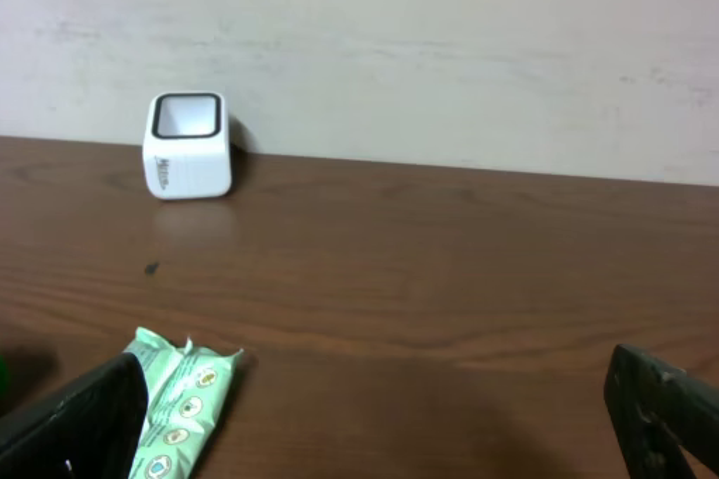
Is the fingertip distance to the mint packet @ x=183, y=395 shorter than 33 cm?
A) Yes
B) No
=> A
